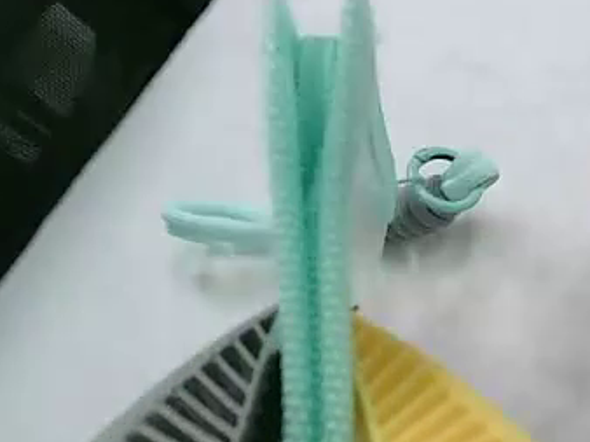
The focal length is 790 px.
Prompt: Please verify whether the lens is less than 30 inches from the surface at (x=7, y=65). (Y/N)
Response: Y.

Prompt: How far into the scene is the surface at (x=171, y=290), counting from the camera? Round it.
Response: Roughly 34 centimeters.

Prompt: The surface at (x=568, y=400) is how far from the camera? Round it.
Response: Roughly 20 centimeters.

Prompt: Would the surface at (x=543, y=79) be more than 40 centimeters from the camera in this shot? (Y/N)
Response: N.

